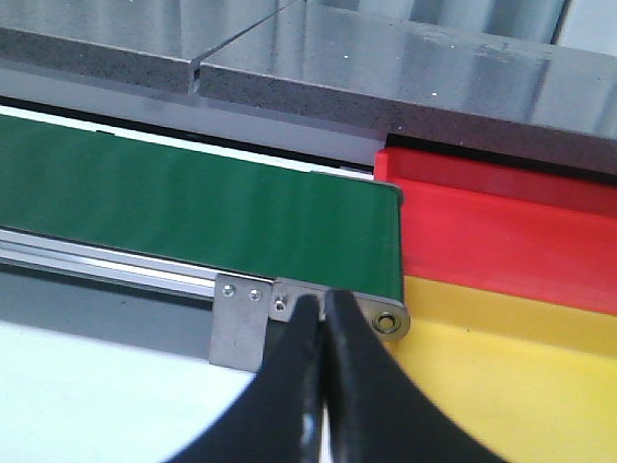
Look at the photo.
Prompt: How much more forward travel do the fingers need to be level with the long matte green belt @ (54, 181)?
Response: Something like 250 millimeters.

Prompt: What vertical correction in the tool frame aligns the tool tip with the yellow plastic tray @ (547, 381)?
Response: Offset is 179 millimeters down.

Prompt: The yellow plastic tray @ (547, 381) — how far ahead of the fingertips along the approach axis?
Response: The yellow plastic tray @ (547, 381): 199 millimeters.

Prompt: How much do the fingers need to go left or right to get in line with the yellow plastic tray @ (547, 381)?
Response: About 147 millimeters right.

